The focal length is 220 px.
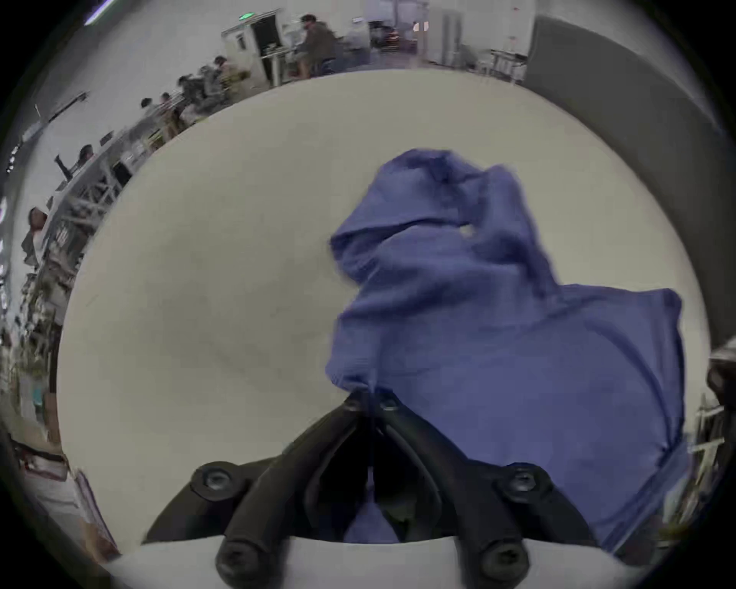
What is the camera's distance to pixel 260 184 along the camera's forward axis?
228mm

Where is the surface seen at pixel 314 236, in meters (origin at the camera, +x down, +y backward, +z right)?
(-0.054, -0.190, -0.049)

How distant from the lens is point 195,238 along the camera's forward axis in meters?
0.202

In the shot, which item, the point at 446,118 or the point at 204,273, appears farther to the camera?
the point at 446,118

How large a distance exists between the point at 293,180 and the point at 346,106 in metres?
0.274

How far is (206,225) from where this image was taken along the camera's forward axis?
0.683 ft

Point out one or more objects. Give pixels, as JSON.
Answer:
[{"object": "shirt", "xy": [497, 338]}]

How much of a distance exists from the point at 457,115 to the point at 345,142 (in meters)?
0.231

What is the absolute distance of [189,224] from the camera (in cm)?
21.6

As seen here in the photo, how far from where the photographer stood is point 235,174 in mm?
251

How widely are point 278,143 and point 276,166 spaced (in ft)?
0.271

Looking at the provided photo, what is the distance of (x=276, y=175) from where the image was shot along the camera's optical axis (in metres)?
0.232

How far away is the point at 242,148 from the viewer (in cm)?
29.3

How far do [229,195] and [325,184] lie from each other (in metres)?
0.136

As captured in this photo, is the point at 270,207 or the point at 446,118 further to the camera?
the point at 446,118

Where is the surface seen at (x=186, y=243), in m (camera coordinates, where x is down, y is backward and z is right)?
(-0.063, -0.201, -0.223)

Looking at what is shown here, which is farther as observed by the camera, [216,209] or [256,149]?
[256,149]

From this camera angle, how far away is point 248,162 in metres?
0.262
